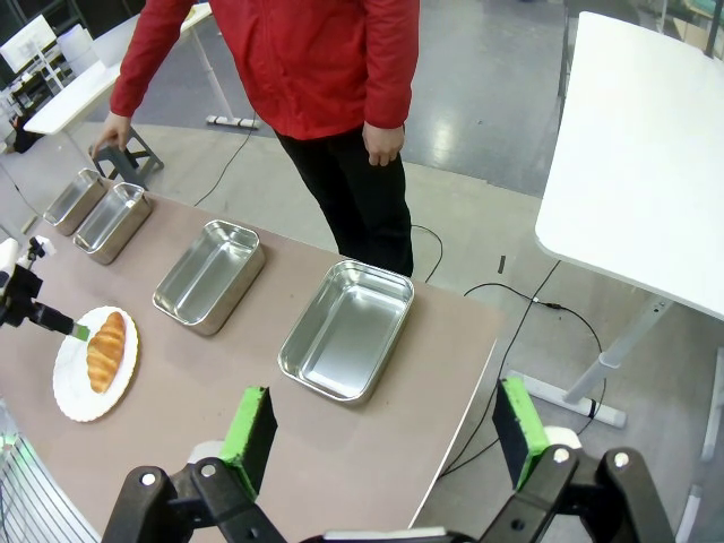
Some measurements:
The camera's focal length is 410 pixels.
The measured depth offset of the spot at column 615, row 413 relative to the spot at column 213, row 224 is 50.0 cm.
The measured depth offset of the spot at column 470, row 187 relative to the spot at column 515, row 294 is 35.1 cm.
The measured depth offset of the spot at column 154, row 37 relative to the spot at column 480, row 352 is 12.3 cm.
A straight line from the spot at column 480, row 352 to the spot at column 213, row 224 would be 47.4 cm long.
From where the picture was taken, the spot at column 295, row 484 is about 46.6 cm away.
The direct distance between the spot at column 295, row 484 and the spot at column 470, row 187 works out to 168.1 cm.
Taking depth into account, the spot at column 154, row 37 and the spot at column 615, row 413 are 167.7 cm apart.
